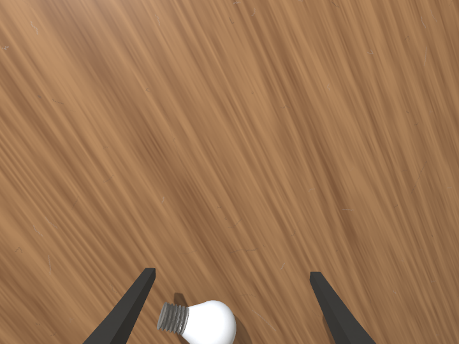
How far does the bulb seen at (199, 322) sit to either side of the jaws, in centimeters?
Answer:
Left by 1.7cm.
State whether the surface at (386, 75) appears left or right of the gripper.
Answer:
Right.
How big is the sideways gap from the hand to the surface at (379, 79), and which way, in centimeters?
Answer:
Right by 9.2cm.
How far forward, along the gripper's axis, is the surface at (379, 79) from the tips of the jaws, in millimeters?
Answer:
51mm.
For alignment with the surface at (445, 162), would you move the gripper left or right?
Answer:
Right.
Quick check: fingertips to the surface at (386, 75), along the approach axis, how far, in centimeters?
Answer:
5.2cm.
